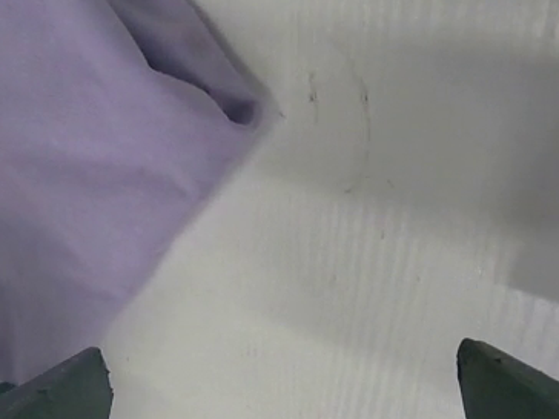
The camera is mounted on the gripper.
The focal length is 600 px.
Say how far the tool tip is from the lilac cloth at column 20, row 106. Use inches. About 5.9 inches.
